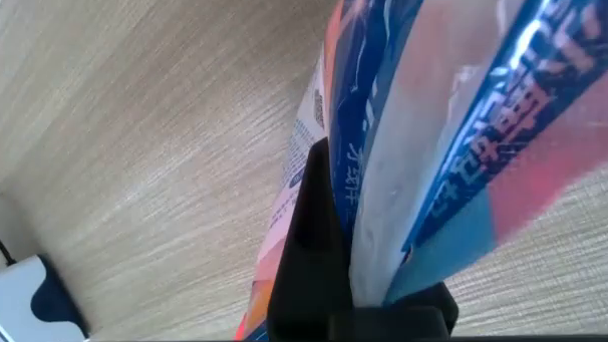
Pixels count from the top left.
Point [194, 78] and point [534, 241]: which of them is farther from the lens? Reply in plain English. Point [194, 78] is the farther one.
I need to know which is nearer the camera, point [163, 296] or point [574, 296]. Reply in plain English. Point [574, 296] is nearer.
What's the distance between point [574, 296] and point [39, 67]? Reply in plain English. Close to 39.9 cm.
